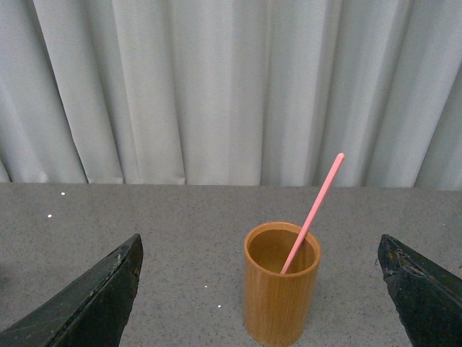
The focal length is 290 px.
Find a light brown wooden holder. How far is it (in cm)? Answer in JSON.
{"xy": [276, 298], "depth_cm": 29.6}
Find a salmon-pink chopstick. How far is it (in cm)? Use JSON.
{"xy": [341, 155], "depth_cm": 31.0}
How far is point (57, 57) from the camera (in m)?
0.504
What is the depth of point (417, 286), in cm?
8.1
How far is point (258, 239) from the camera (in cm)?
33.5
